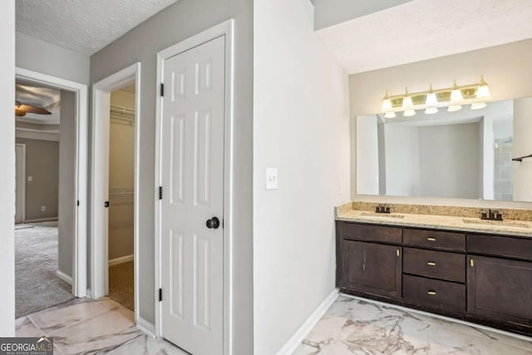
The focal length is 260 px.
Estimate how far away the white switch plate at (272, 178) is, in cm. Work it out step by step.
Opposite edges: (271, 167), (271, 189)
Real span ≈ 13.7 cm
Span in the image = 189 - 167 = 22 px
Distance = focal length * real span / span in the image = 260 * 13.7 / 22 = 161.9 cm
